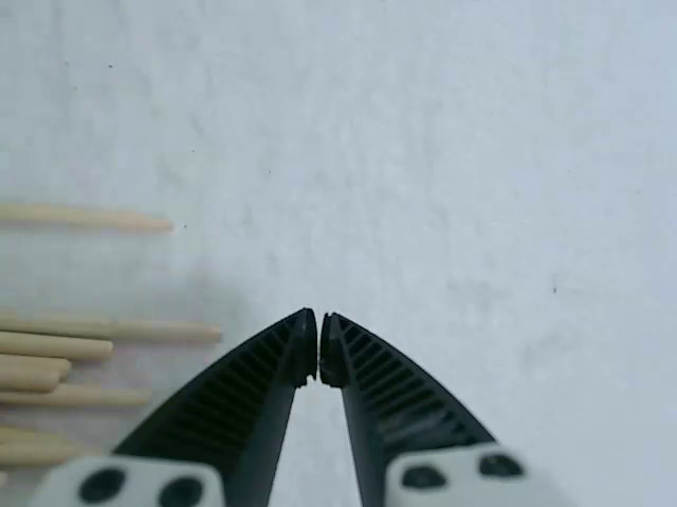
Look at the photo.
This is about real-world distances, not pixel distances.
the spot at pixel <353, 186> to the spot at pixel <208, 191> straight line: 5 cm
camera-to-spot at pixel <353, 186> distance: 18 cm
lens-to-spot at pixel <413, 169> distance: 19 cm
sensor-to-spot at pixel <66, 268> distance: 14 cm
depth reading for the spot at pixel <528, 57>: 22 cm
